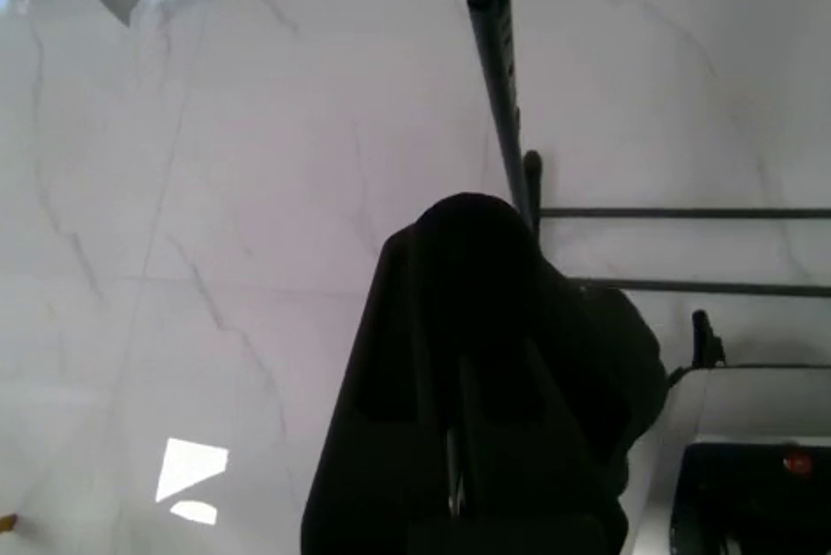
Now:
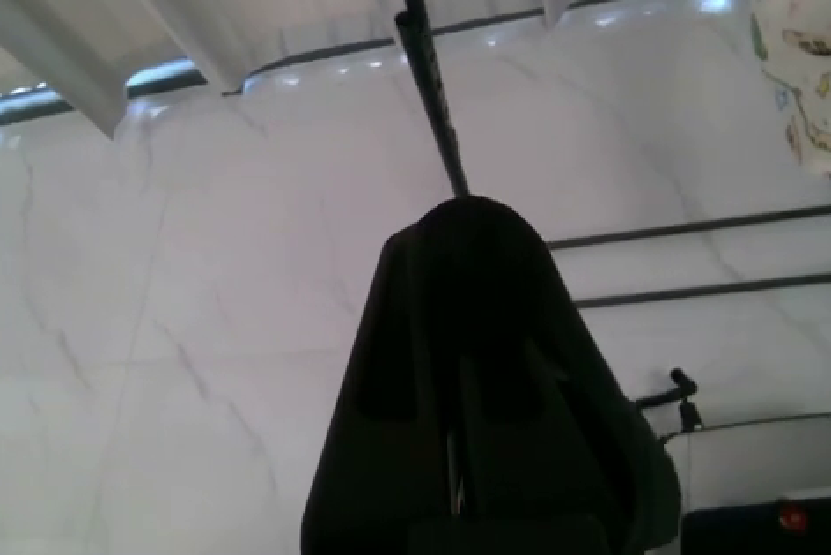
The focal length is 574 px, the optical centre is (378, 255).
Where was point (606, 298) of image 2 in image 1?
[645, 282]
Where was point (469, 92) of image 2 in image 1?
[535, 10]
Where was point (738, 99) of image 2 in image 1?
out of view
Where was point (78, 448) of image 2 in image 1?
[92, 357]
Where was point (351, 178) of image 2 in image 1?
[388, 101]
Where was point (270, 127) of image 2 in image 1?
[302, 27]
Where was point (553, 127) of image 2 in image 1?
[628, 68]
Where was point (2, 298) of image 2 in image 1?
[15, 190]
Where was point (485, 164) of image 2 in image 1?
[541, 104]
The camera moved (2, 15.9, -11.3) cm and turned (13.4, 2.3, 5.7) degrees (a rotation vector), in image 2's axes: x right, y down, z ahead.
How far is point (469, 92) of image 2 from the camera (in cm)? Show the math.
Match in image 1: (535, 10)
Lens distortion: small
With the camera's turn undone = (535, 10) rotated by (-13.4, -2.3, -5.7) degrees = (484, 146)
Parallax in y = 146 - 92 = 54 px
Pixels from centre = 146 - 255 = -109 px
Depth = (focal length · move down - pixels from centre · move ahead) / parallax = (574 · 15.9 - (-109) · (-11.3)) / 54 = (9126.6 - 1231.7) / 54 = 7894.9 / 54 = 146.2 cm
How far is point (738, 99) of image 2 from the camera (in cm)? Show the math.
Match in image 1: out of view, so can't triangulate
Depth by eye ≈ 128.0 cm
